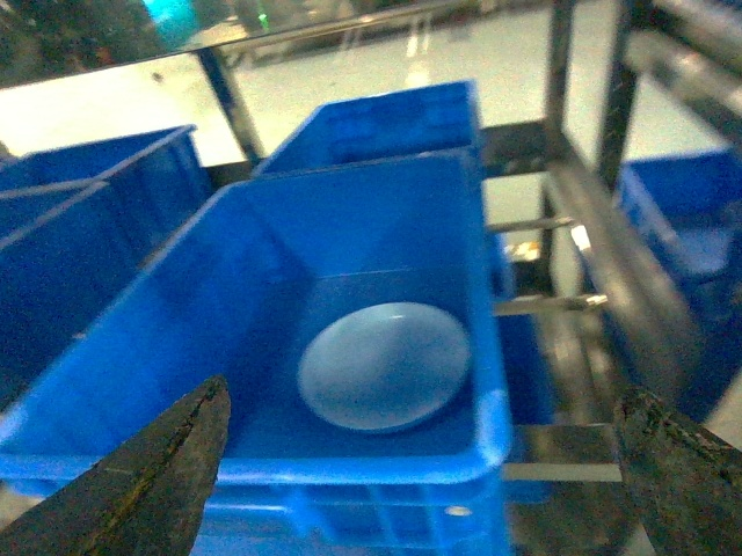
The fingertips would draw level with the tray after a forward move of 335 mm.
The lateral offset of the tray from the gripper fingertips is 8 mm to the left.
